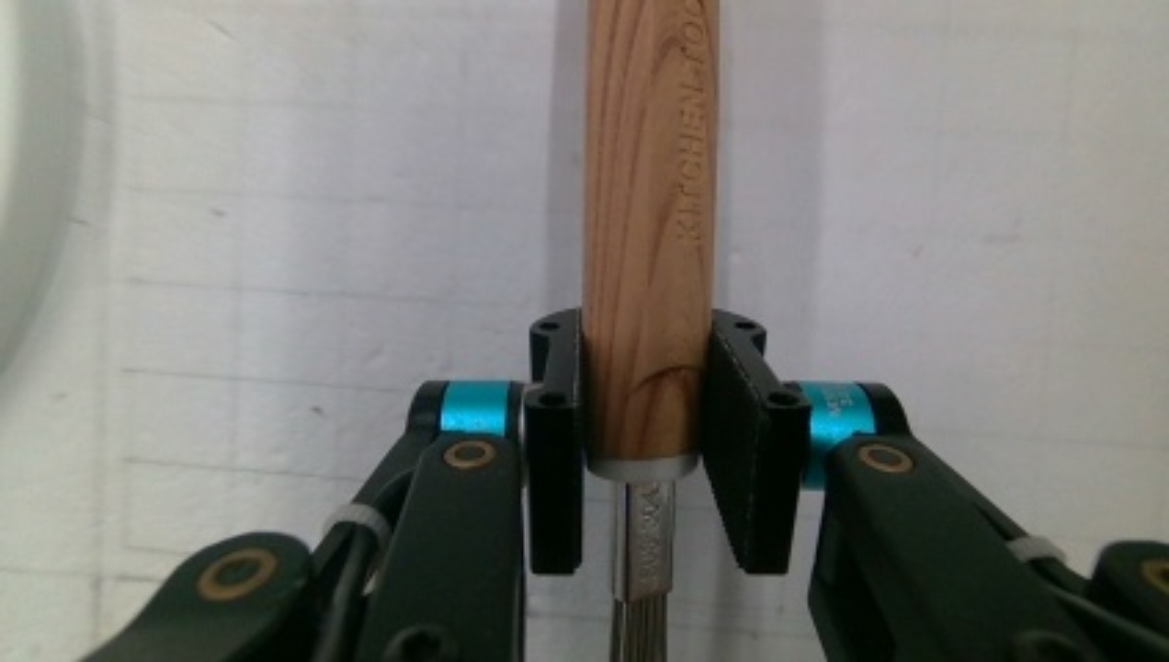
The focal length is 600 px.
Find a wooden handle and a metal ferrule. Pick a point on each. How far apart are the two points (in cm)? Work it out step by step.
Wooden handle: at (652, 136), depth ≈ 8.6 cm
Metal ferrule: at (643, 500), depth ≈ 9.0 cm
Difference across the image ≈ 5.3 cm
Depth difference = 9.0 − 8.6 = 0.4 cm
Distance = √(difference across the image² + depth difference²) = √(5.3² + 0.4²) = 5.3 cm
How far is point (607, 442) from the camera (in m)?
0.089
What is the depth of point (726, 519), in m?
0.083
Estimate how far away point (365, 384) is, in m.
0.130
